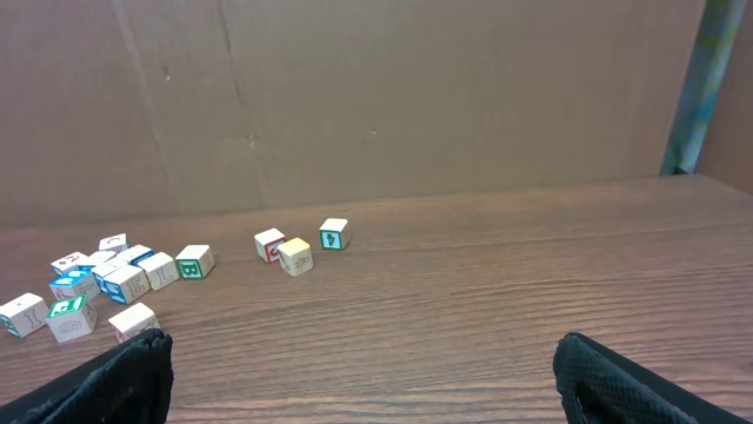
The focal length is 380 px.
Input: If I pad the canvas so the green block @ x=190, y=266 ends up centred, which side needs the extra padding, left or right?
Output: left
Input: If this photo were cropped to just its left half, would most of the green block @ x=190, y=266 survive the crop?
Output: yes
